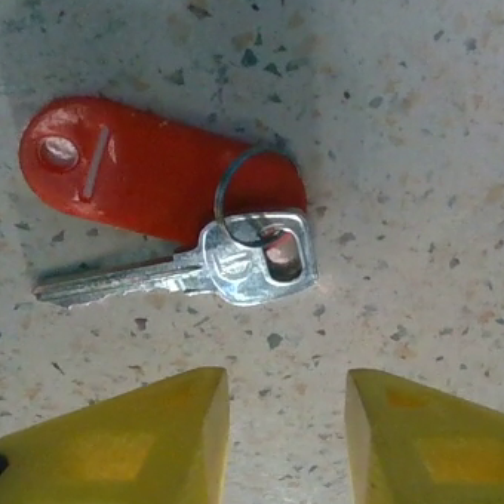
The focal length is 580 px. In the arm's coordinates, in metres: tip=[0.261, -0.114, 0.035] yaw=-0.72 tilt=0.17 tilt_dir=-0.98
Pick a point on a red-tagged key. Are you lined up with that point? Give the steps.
Red-tagged key: at (105, 162)
Spot straight below the gripper: (268, 304)
Gap right in the image ≈ -0.026 m
Gap up in the image ≈ 0.033 m
Image right, in the arm's axes = (cos(yaw), sin(yaw)) = (cos(-0.72), sin(-0.72)) = (0.752, -0.659)
Image up, in the arm's axes = (-sin(yaw), cos(yaw)) = (0.659, 0.752)
Move = gap right × image right + gap up × image up = -0.026 × (0.752, -0.659) + 0.033 × (0.659, 0.752) = (0.002, 0.042) m
Target = tip + move = (0.261, -0.114) + (0.002, 0.042) = (0.263, -0.072) m
Length of the move = √(0.002² + 0.042²) = 0.042 m
Lined up (within 0.02 m)? 0.042 ≥ 0.02, so no
